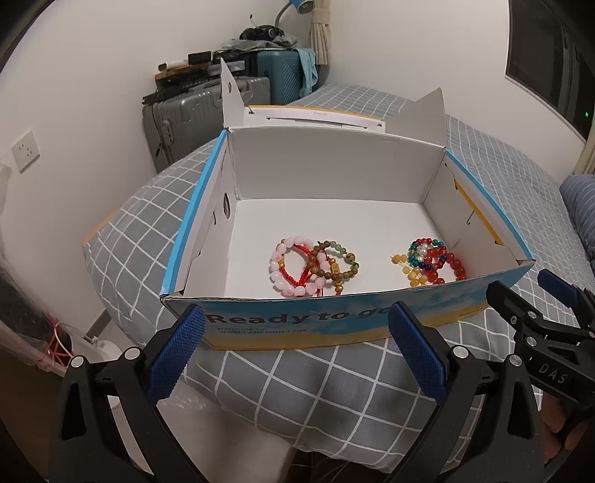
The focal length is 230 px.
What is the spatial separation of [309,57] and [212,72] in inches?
20.26

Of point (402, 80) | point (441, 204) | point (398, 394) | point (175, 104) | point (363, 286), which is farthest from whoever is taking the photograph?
point (402, 80)

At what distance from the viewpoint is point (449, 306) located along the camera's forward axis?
165 mm

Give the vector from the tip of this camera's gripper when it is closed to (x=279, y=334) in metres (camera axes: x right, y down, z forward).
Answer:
(-0.013, 0.034, 0.035)

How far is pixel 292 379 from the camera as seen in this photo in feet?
0.626

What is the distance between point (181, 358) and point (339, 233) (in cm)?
26.2

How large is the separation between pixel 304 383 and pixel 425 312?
127mm

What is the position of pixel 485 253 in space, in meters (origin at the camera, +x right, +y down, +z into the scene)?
(0.247, 0.012, 0.222)

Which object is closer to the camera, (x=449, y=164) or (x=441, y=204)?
(x=449, y=164)

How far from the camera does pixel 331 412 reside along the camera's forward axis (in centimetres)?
17.1

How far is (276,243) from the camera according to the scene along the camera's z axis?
0.293 metres

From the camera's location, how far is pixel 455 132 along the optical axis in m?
0.754

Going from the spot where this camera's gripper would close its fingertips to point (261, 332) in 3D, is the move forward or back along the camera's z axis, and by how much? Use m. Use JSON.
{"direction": "forward", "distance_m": 0.031}

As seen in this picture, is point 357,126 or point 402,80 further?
point 402,80

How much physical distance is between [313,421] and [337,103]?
1.047m

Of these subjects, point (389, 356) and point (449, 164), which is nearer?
point (389, 356)

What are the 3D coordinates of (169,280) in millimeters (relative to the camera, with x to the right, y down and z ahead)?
(-74, 21, 118)

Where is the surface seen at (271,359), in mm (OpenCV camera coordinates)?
(-24, 112, 202)

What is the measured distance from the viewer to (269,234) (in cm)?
30.2

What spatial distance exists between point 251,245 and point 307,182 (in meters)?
0.125

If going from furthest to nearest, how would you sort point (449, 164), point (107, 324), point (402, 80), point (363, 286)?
point (402, 80), point (107, 324), point (449, 164), point (363, 286)

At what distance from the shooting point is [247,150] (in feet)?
0.921

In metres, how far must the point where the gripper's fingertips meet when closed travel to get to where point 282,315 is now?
0.012

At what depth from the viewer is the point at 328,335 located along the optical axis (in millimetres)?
177

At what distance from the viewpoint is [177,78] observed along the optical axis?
0.514 meters

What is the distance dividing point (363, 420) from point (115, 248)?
0.397 m

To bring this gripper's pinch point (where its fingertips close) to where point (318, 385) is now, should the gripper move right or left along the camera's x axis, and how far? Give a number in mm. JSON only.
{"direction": "right", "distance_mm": 22}
